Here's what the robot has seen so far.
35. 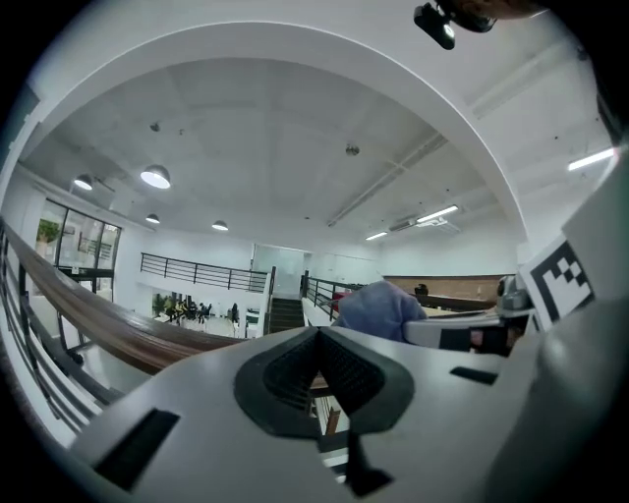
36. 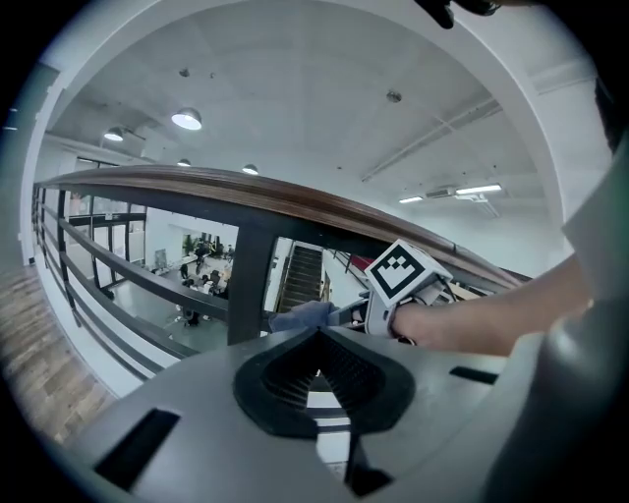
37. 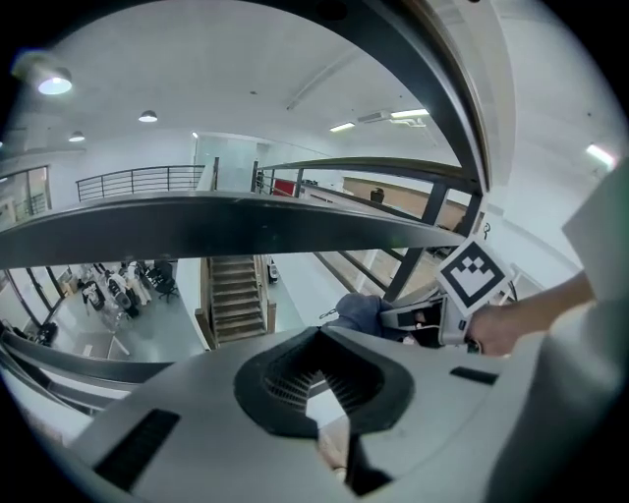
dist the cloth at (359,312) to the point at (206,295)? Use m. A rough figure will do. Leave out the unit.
4.0
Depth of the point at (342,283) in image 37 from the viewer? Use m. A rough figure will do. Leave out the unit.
1.0
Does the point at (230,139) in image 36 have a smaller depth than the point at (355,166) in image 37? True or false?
False.
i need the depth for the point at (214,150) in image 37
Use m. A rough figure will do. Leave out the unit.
5.0
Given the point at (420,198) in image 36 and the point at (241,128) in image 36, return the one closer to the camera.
point at (241,128) in image 36
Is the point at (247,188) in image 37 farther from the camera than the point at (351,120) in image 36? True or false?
True.
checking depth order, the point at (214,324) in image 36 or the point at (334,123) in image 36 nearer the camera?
point at (334,123) in image 36
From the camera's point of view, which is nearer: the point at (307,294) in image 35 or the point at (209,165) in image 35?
point at (209,165) in image 35
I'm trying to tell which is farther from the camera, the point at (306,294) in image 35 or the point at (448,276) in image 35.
point at (306,294) in image 35
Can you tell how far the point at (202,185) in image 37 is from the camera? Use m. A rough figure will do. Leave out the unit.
3.1
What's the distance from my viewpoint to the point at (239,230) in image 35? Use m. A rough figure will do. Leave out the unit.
5.9
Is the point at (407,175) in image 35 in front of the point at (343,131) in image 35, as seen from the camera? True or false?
False.
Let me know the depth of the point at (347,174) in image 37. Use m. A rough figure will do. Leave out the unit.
6.3
